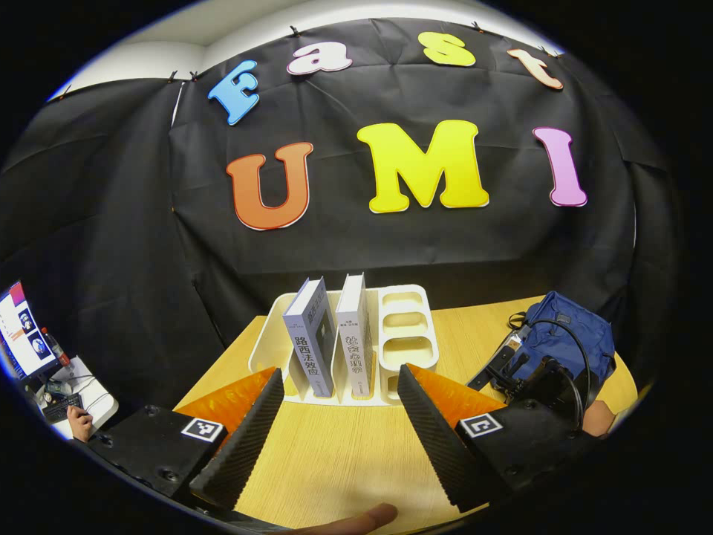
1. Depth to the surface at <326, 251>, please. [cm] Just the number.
63.0
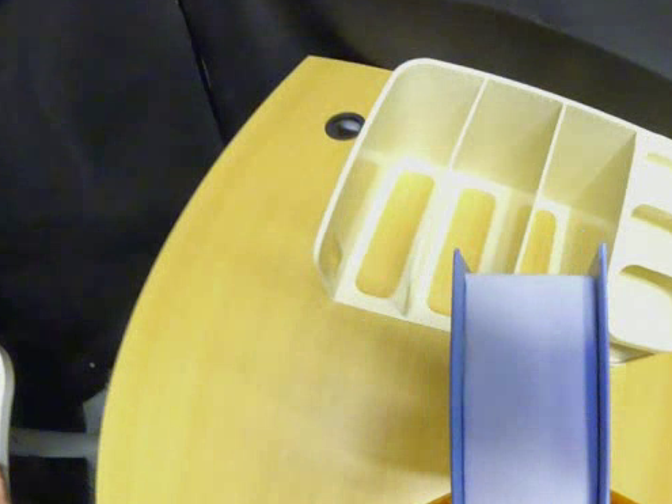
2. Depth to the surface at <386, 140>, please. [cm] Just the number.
44.4
